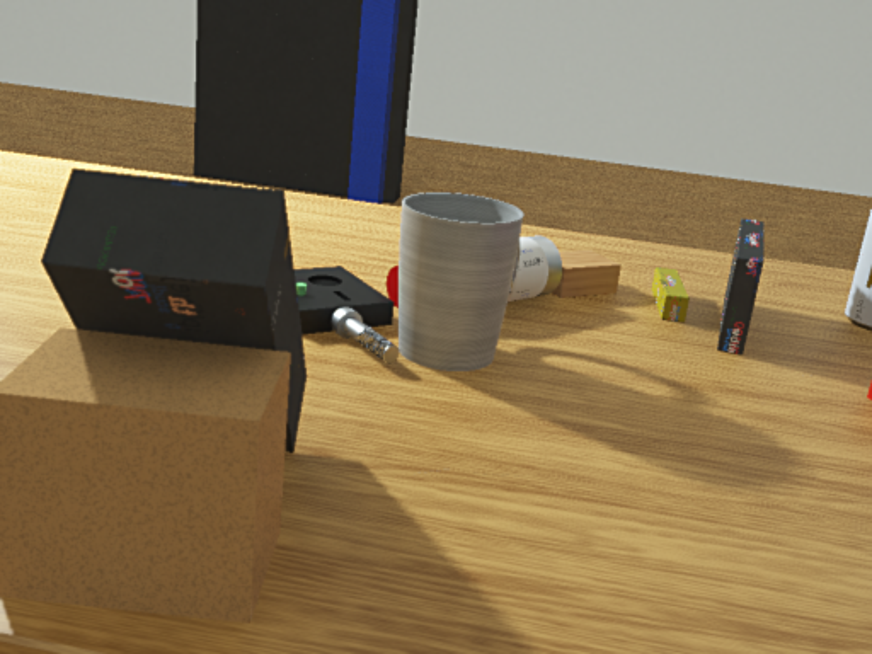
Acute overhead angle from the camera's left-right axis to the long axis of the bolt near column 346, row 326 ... 56 deg
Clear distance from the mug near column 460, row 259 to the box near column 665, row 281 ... 5.3 inches
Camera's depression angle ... 20 deg
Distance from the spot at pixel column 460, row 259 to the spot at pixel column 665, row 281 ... 9.8 inches
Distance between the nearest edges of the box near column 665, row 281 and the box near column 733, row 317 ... 1.0 inches
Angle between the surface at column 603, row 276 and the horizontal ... 90 deg
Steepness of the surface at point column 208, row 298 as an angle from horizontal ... 49 deg
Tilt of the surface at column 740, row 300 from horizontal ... 90 deg
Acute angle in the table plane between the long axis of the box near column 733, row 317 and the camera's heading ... 15 deg
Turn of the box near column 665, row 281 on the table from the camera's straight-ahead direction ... 4 deg
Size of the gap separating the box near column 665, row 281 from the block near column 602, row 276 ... 1.2 inches
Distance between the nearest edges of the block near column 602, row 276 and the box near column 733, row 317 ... 3.2 inches
